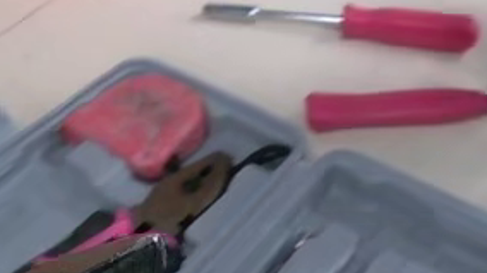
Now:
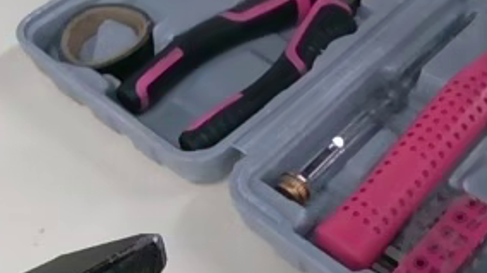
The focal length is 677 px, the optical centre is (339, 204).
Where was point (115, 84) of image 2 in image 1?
out of view
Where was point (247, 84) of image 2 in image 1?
out of view
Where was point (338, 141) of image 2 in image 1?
out of view
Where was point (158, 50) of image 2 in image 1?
out of view
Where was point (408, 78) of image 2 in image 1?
out of view
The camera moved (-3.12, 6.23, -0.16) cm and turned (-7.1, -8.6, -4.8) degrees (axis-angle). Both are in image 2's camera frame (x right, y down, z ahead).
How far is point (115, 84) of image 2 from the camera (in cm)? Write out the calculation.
Match in image 1: out of view, so can't triangulate
Depth by eye ≈ 28.1 cm
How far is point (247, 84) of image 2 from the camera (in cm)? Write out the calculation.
Match in image 1: out of view, so can't triangulate
Depth by eye ≈ 28.7 cm
